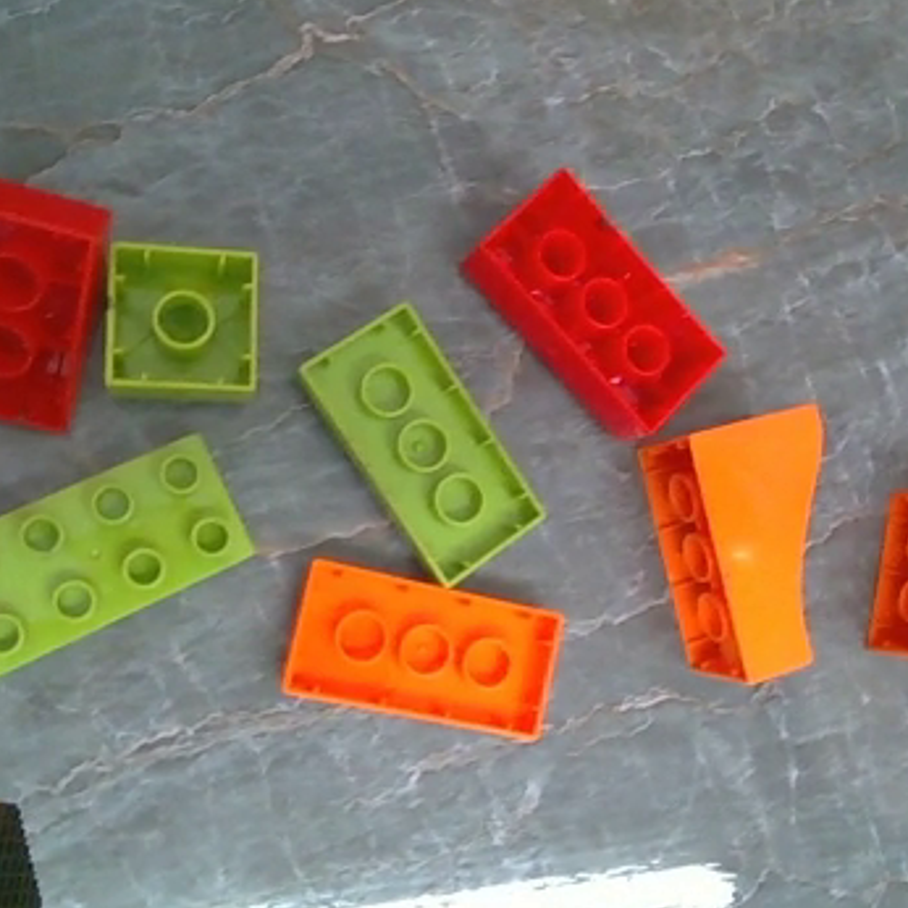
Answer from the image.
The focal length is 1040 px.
For a person facing the camera, which one is on their left, the green lego located at (384,387) or the red lego located at (560,268)? -> the red lego
If the green lego located at (384,387) rolls and bumps the red lego located at (560,268), does the red lego located at (560,268) get pushed right or left as the camera sees it? -> right
